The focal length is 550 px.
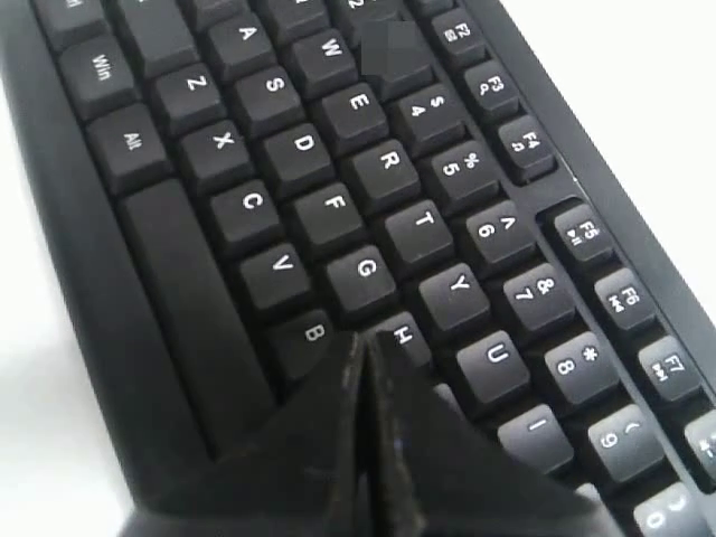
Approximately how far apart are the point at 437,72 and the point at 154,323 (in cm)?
10.1

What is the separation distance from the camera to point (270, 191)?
14.5cm

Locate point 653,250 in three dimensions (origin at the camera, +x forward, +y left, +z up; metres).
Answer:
(0.144, -0.077, -0.001)

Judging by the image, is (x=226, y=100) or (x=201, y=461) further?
(x=226, y=100)

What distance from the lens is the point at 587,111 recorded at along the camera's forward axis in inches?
6.91

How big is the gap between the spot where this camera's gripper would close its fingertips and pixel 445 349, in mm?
25

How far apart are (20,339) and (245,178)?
7.2cm

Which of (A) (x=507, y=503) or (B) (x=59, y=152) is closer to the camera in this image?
(A) (x=507, y=503)

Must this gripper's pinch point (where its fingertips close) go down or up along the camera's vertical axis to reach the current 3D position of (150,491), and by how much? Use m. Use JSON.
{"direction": "down", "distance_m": 0.021}

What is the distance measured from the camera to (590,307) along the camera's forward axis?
0.456 ft

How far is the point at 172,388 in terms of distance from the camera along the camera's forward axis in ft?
0.426

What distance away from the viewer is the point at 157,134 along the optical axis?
0.478 ft

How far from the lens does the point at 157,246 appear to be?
138 mm

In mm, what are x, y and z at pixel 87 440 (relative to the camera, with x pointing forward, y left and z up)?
(139, 67, -48)

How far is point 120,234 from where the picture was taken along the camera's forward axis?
0.140m

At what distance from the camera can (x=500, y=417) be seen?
13.0 cm

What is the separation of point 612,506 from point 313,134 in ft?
0.376

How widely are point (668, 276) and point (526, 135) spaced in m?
0.051

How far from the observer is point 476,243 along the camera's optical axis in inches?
5.53

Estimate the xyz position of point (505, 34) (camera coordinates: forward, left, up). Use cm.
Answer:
(16.1, -4.3, 6.2)

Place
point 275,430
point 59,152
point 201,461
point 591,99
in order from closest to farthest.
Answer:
point 275,430 < point 201,461 < point 59,152 < point 591,99

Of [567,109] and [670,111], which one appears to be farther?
[670,111]

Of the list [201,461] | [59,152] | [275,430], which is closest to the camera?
[275,430]

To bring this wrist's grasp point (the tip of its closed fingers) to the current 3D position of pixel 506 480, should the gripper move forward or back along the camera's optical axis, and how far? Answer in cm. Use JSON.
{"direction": "back", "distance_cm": 5.9}

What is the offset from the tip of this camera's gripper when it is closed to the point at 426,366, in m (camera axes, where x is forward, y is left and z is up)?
(0.012, -0.015, 0.005)

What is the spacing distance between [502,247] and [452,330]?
25mm

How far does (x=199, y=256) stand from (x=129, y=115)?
0.044m
